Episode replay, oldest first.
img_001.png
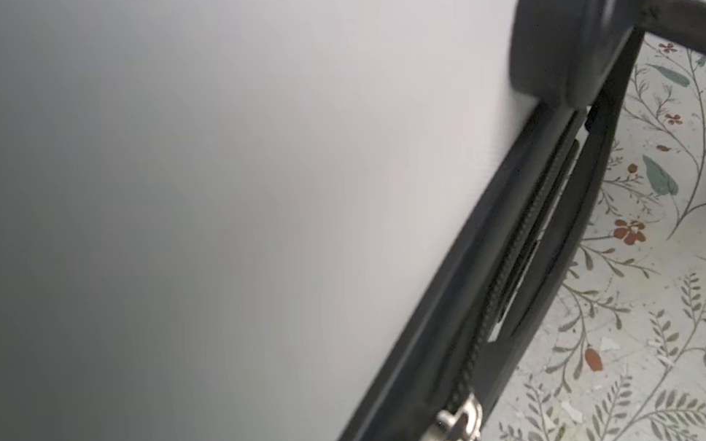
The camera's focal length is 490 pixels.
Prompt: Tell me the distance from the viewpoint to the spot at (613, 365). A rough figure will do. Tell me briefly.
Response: Around 19 centimeters.

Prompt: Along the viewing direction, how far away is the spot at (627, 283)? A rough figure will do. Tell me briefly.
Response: Depth: 22 centimeters.

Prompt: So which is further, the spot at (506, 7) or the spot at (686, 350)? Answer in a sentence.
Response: The spot at (686, 350) is the more distant one.

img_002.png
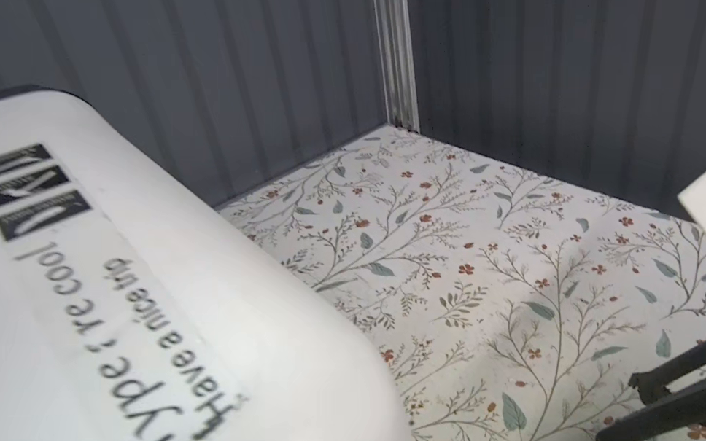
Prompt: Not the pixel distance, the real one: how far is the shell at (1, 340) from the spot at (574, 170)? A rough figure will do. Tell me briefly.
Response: roughly 65 centimeters

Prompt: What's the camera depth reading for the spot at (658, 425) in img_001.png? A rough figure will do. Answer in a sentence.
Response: It's 18 centimeters away.

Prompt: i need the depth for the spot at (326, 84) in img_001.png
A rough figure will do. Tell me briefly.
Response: Depth: 5 centimeters.

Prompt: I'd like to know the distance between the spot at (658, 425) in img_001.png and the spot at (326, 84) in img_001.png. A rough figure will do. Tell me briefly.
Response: roughly 20 centimeters

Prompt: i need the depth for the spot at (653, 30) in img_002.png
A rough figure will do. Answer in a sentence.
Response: I'd say 50 centimeters.

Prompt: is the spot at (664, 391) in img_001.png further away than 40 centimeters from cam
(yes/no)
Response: no

